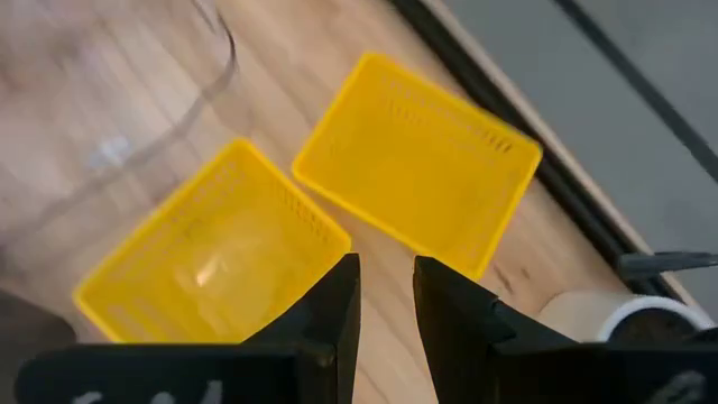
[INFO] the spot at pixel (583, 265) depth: 0.324 m
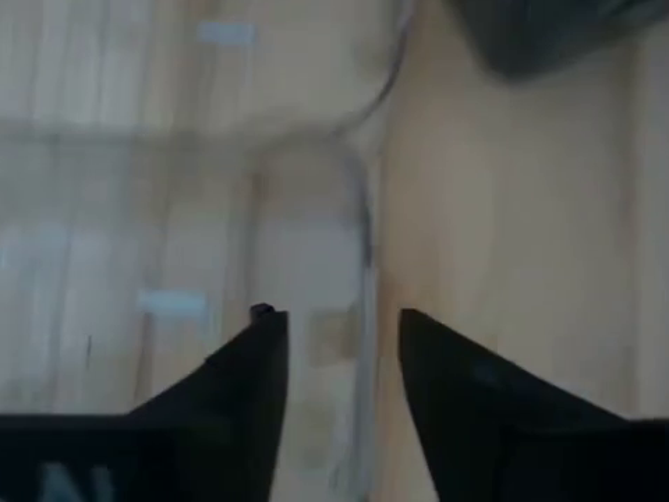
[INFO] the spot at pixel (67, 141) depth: 0.306 m
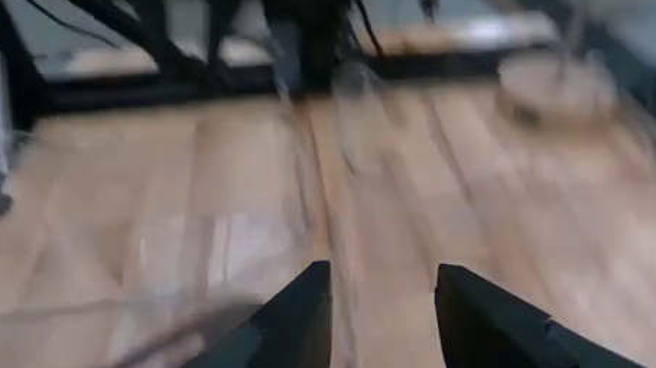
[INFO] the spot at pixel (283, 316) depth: 0.075 m
